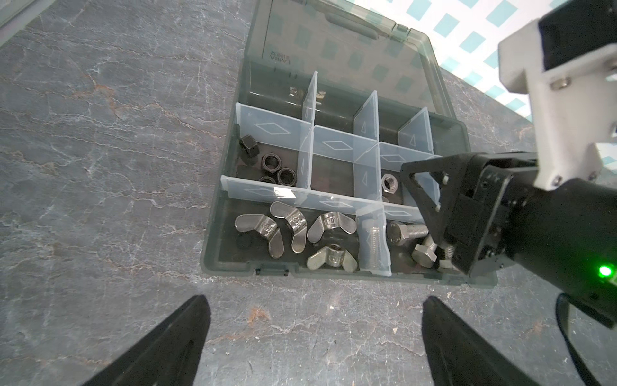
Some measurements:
Does the spot at pixel (x=257, y=298) lie beyond 30 centimetres of the camera? (yes/no)
No.
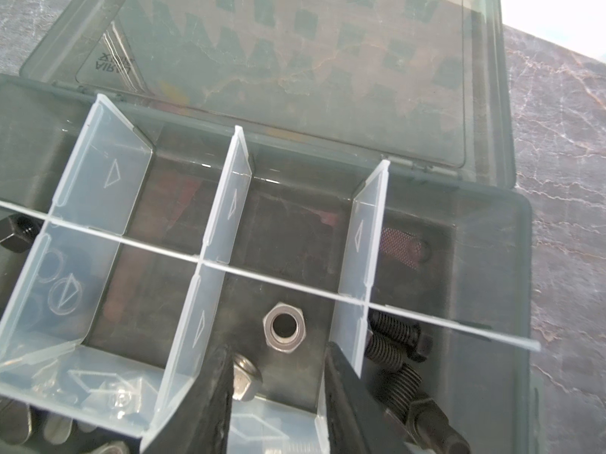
Does the spot at pixel (x=107, y=109) lie beyond 20 centimetres of the camera? (yes/no)
No.
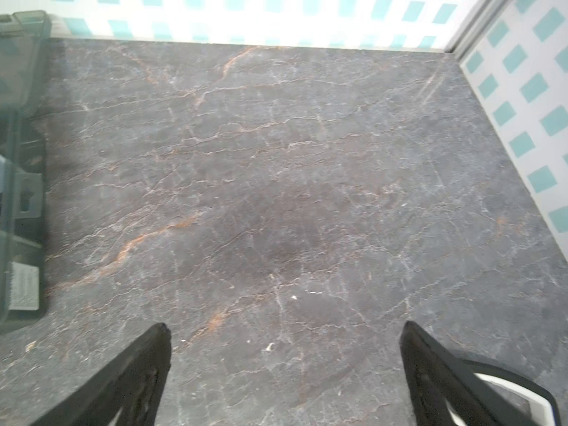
Does the spot at pixel (x=120, y=293) lie beyond 30 centimetres of the camera? (yes/no)
No.
